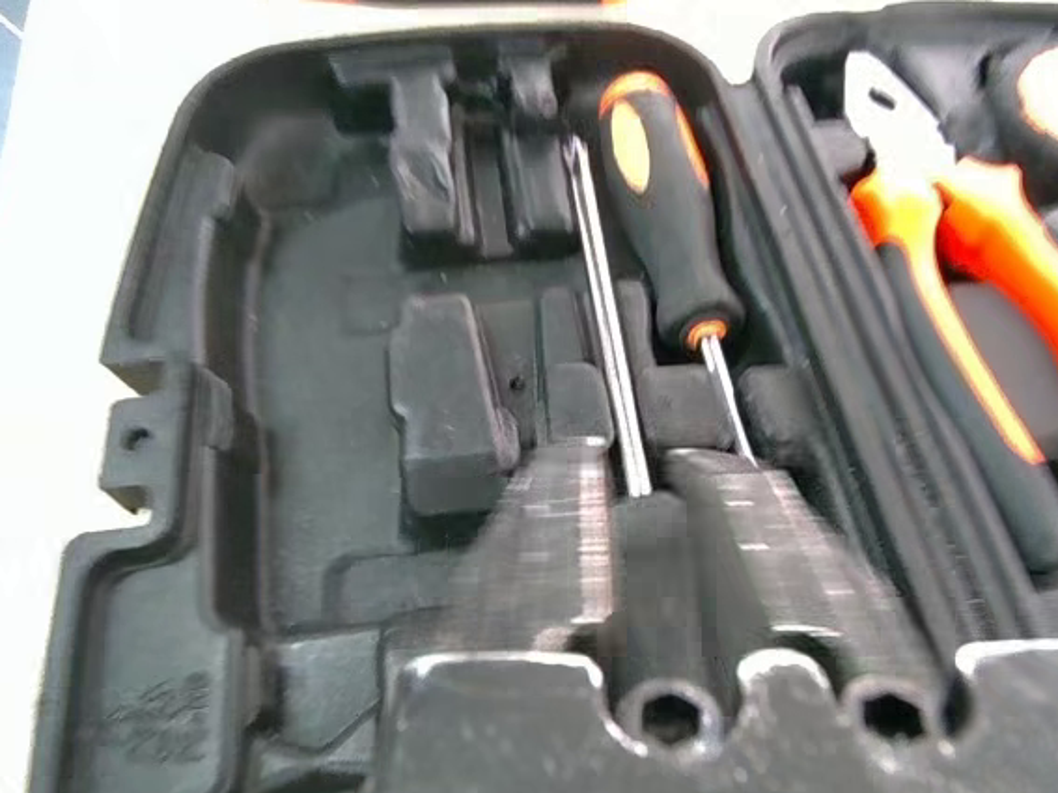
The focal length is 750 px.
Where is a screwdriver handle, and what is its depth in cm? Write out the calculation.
Location: (657, 172)
Endpoints: (623, 225), (710, 196)
Size in the image = sqrt((710 - 623)^2 + (225 - 196)^2) = 92 px
Real size ≈ 2.2 cm
Distance = focal length * real size / size in the image = 750 * 2.2 / 92 = 17.9 cm
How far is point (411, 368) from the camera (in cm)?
14.9
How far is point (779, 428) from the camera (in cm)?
14.8
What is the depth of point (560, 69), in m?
0.203
